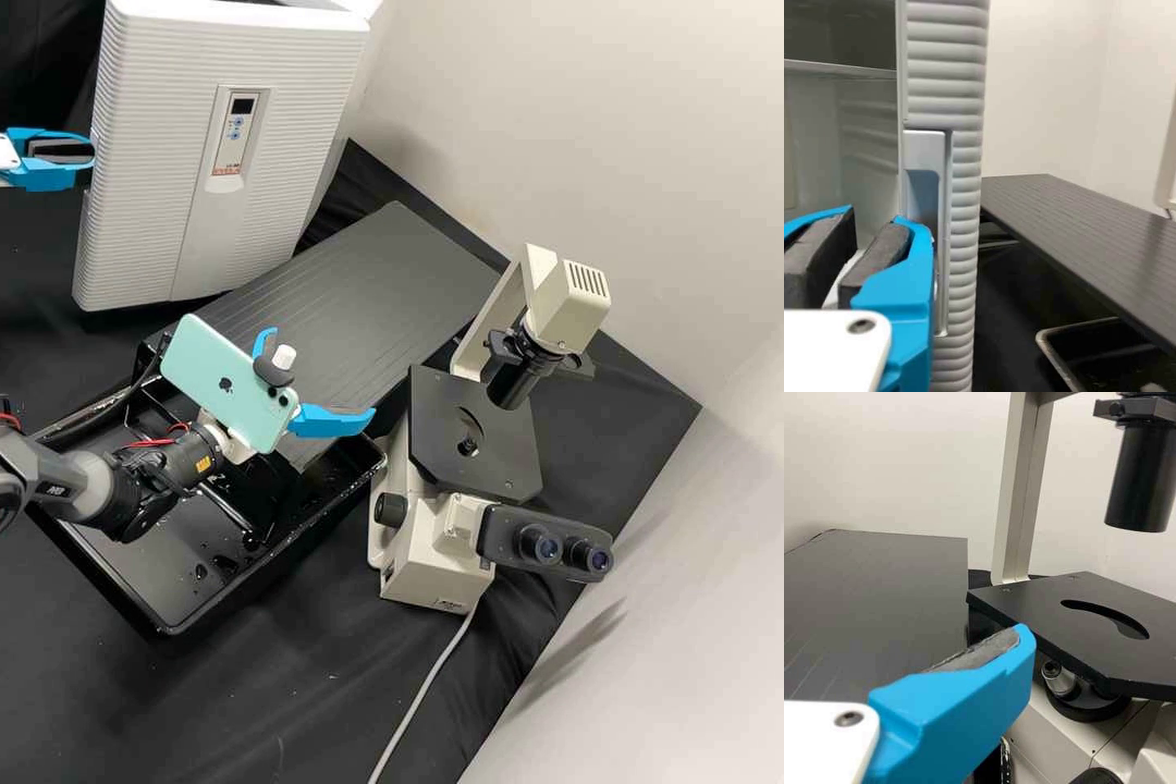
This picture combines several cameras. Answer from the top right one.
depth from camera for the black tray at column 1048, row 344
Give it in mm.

422

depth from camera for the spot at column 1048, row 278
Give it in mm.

571

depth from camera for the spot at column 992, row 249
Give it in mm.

652

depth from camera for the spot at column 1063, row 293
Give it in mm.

535

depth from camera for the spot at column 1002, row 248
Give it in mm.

660

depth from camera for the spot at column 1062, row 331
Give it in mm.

440

